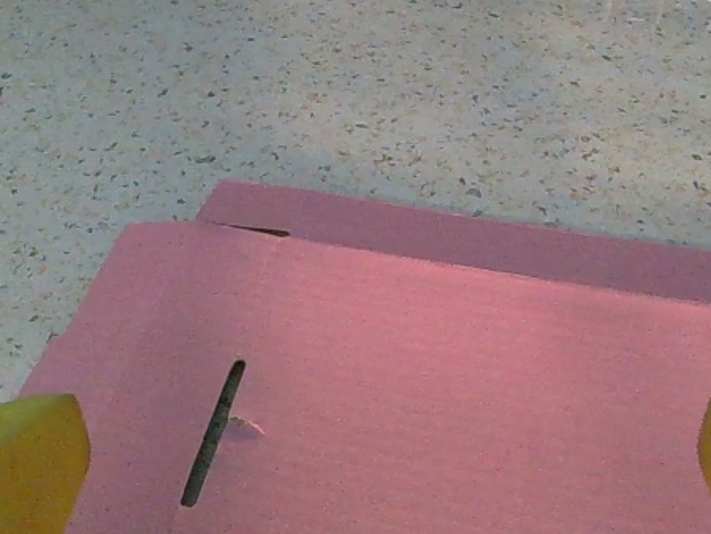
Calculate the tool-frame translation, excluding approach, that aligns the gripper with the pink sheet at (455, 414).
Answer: 1.9 cm right; 5.9 cm down
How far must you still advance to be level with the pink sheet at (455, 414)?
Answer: approx. 5.9 cm
